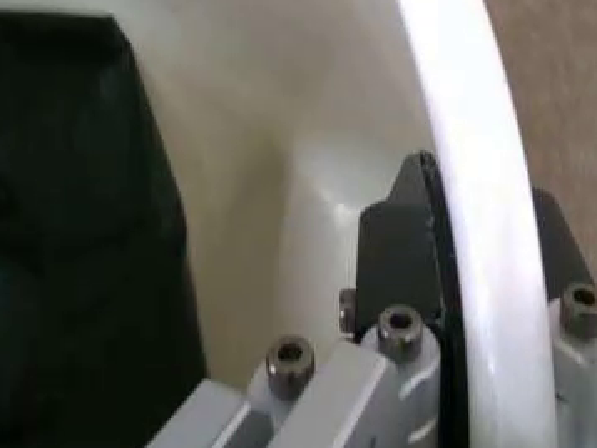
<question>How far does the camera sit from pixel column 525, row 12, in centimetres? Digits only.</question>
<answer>38.0</answer>
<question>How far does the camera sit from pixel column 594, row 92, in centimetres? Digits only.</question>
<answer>35.8</answer>
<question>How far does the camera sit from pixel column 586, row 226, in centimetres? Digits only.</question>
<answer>34.9</answer>
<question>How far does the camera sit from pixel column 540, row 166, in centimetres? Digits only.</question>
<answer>36.6</answer>
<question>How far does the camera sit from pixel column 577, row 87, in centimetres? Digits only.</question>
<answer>36.2</answer>
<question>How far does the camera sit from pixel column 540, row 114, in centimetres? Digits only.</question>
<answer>37.0</answer>
